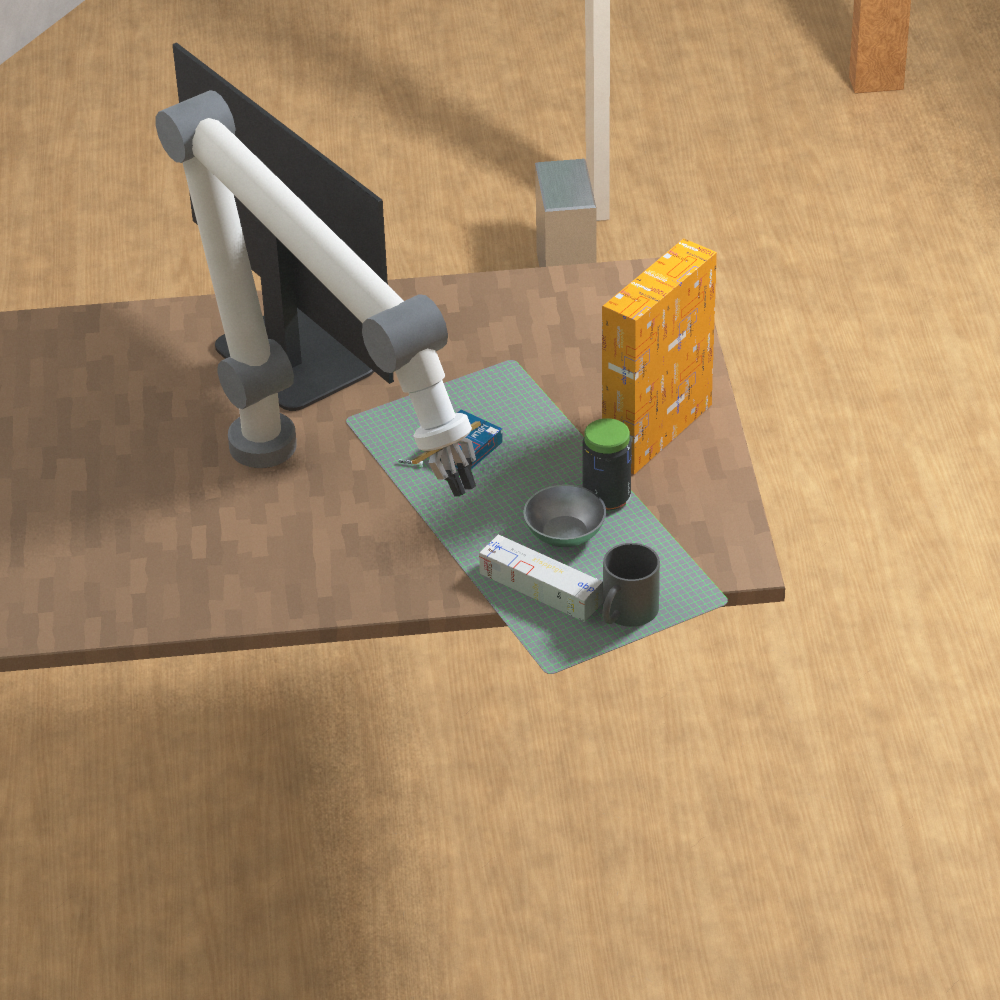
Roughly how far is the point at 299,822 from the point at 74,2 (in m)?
2.660

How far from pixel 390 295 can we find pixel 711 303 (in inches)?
24.99

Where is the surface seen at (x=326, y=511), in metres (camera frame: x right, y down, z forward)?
(-0.249, 0.016, 4.108)

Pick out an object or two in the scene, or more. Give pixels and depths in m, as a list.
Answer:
- mug [630, 585]: 3.862 m

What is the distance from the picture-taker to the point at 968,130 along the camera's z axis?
20.460 feet

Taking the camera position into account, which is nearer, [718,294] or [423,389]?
[423,389]

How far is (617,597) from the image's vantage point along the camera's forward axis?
3884mm

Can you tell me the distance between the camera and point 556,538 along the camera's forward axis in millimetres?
3992

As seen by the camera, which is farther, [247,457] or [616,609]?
[247,457]

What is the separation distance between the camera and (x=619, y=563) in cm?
393.1

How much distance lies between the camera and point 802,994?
14.637ft

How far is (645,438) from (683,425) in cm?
10.5

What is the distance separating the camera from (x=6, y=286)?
5892 millimetres

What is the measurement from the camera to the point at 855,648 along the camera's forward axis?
16.523ft

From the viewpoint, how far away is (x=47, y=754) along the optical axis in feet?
16.037

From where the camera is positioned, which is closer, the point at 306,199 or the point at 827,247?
the point at 306,199

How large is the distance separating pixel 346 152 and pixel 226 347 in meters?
1.919

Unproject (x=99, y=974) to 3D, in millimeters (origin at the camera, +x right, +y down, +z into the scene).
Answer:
(-633, 749, 4524)
